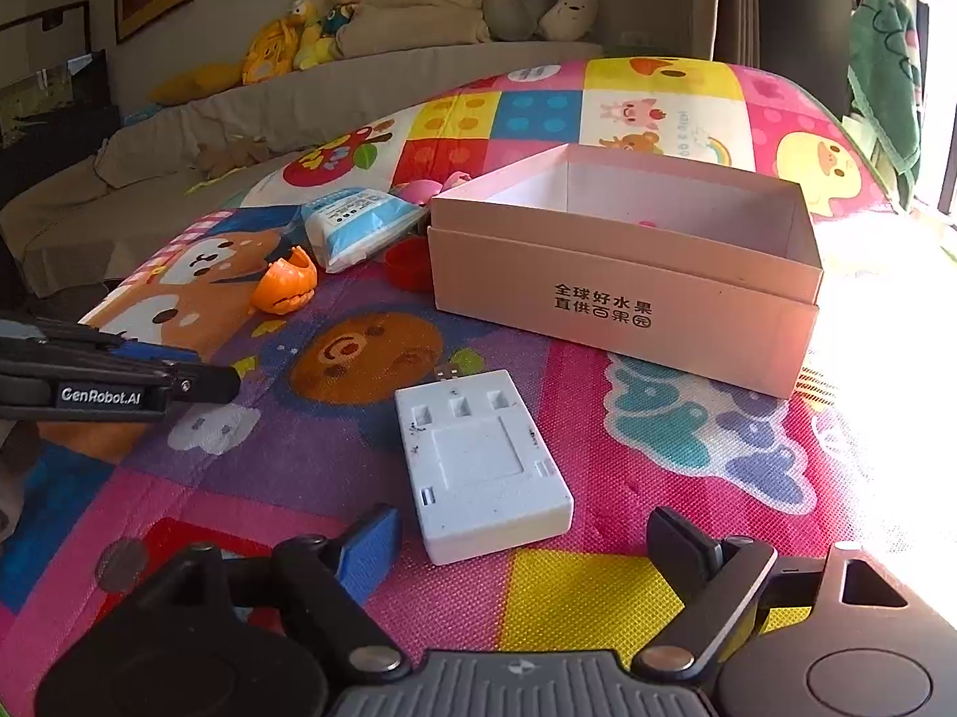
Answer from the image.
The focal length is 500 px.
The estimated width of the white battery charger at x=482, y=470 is 4.8 cm.
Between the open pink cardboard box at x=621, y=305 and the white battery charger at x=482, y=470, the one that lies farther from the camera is the open pink cardboard box.
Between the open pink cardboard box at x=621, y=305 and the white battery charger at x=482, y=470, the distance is 11.0 cm.
